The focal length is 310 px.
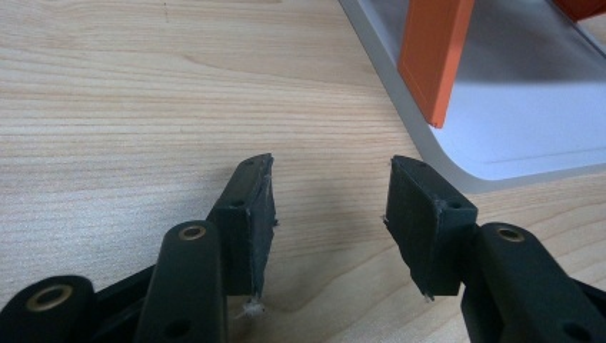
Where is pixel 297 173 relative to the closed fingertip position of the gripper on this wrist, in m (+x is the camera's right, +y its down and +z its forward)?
(-0.012, -0.007, 0.009)

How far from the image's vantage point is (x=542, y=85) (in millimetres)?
203

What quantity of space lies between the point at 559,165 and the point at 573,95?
9.1 cm

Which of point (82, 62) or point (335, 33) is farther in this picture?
point (335, 33)

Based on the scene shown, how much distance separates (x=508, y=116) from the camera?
17.2 centimetres

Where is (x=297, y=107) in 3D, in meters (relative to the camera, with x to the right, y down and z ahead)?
(-0.002, -0.029, 0.140)

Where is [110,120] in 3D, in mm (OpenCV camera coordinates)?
(-69, -18, 110)

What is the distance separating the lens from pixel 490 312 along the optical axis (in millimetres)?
63

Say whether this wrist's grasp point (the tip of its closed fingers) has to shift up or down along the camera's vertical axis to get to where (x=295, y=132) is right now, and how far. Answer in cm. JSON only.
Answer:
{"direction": "up", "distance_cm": 2.4}

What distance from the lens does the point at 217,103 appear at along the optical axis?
0.128 meters

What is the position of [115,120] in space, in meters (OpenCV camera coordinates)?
(-0.067, -0.018, 0.110)

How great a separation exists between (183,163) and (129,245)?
32mm

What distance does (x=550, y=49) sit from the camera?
0.779 feet

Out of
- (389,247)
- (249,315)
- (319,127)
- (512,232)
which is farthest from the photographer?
(319,127)

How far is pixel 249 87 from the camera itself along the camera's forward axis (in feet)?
0.450

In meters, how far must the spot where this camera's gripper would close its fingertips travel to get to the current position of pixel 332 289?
0.033

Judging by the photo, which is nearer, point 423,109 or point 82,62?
point 82,62

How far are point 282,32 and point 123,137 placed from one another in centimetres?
9.8

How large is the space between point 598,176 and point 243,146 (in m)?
0.206

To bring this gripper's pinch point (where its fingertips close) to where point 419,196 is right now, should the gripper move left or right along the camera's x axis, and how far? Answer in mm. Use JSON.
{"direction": "right", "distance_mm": 20}

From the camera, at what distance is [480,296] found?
0.066m

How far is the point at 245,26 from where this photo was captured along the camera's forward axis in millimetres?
158

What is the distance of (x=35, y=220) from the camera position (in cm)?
8.8

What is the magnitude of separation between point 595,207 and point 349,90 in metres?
0.147

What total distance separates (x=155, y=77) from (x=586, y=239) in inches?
8.38

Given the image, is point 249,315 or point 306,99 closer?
point 249,315

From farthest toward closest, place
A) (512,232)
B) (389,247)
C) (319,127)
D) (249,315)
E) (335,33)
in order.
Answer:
(335,33) > (319,127) > (389,247) > (249,315) > (512,232)
